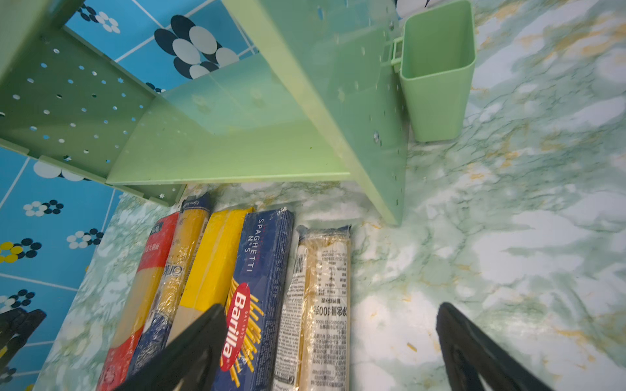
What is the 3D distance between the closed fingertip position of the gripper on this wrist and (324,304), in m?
0.14

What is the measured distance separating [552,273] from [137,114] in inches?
26.46

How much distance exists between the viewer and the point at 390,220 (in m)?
0.24

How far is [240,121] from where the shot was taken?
25.4 cm

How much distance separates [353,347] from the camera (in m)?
0.23

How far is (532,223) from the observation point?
0.21 metres

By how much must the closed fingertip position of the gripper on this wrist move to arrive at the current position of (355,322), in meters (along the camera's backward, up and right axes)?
(-0.139, -0.079, 0.034)

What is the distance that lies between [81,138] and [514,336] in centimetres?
65.2

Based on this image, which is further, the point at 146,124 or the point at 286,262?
the point at 146,124

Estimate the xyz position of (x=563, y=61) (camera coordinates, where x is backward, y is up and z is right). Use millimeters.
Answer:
(-260, 146, 288)

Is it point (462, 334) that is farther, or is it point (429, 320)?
point (429, 320)

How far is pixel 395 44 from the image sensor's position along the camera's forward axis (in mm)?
237

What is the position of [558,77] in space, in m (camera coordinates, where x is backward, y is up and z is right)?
(-0.255, 0.126, 0.276)

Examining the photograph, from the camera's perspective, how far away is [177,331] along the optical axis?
29.1cm

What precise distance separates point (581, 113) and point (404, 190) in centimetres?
19.2

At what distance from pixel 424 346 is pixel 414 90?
0.23 m

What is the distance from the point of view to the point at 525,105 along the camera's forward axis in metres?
0.26

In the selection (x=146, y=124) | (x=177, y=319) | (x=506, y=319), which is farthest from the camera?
(x=146, y=124)

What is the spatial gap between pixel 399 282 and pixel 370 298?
0.116ft

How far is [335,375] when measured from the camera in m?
0.20

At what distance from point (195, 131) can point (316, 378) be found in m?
0.30

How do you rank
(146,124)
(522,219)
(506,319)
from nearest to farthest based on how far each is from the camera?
1. (506,319)
2. (522,219)
3. (146,124)

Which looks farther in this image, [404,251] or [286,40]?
[404,251]

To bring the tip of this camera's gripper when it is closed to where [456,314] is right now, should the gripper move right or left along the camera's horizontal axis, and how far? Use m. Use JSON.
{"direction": "right", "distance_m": 0.049}

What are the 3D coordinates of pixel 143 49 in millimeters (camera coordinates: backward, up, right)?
(-500, 304, -411)

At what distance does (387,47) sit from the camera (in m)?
0.21

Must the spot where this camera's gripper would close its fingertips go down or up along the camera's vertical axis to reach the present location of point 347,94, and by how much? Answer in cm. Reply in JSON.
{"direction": "up", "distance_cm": 10.6}
